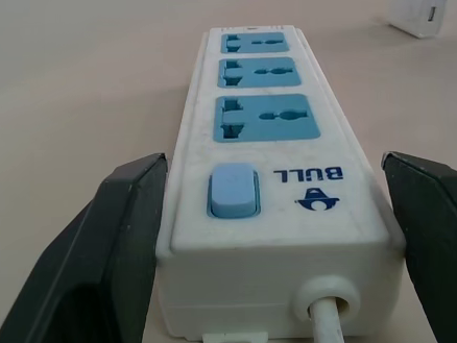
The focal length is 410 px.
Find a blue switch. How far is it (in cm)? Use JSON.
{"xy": [233, 180], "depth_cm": 10.0}
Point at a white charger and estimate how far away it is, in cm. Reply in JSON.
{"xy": [416, 13], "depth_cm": 29.8}
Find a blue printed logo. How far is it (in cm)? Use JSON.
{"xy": [314, 195], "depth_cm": 9.9}
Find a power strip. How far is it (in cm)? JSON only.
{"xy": [278, 224], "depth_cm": 9.1}
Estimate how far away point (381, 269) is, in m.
0.089
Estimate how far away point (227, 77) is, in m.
0.169
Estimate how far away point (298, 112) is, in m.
0.140
